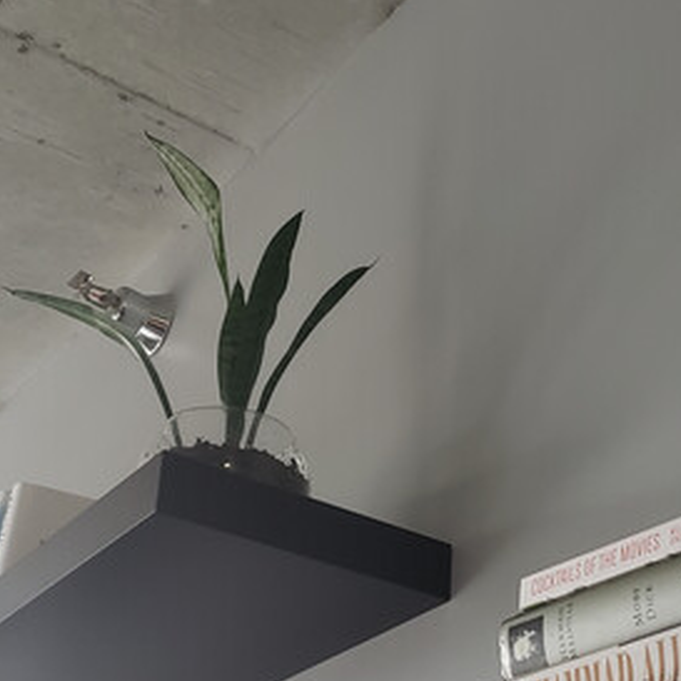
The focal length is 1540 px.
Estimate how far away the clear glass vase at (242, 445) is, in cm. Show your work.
Endpoints: (162, 436), (310, 480)
Real size ≈ 15.9 cm
Apparent size = √((310 − 162)² + (480 − 436)²) = 154 px
Distance = focal length × real size ÷ apparent size = 1540 × 15.9 ÷ 154 = 159.0 cm
